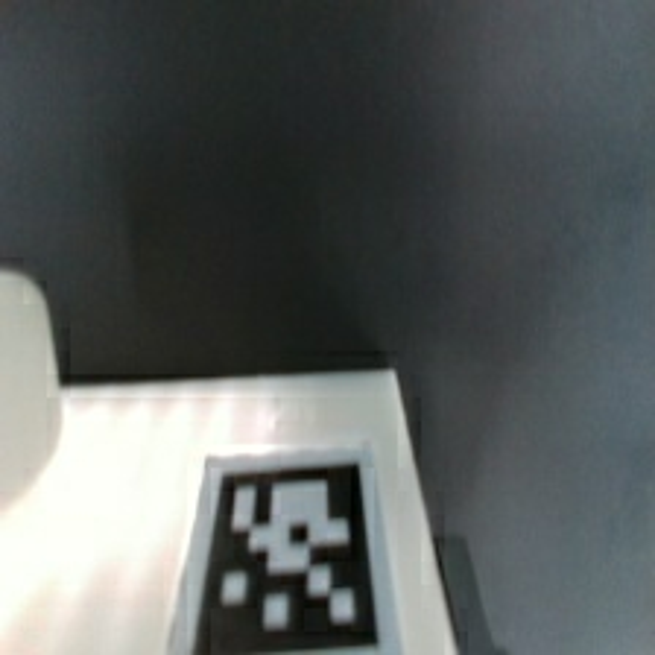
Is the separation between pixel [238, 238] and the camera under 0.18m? Yep
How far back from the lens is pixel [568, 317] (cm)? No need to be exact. 8cm
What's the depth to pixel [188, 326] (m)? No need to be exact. 0.08m
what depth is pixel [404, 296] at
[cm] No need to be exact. 8cm
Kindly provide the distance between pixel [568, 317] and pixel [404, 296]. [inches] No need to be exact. 1in
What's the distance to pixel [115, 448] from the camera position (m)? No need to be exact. 0.08m
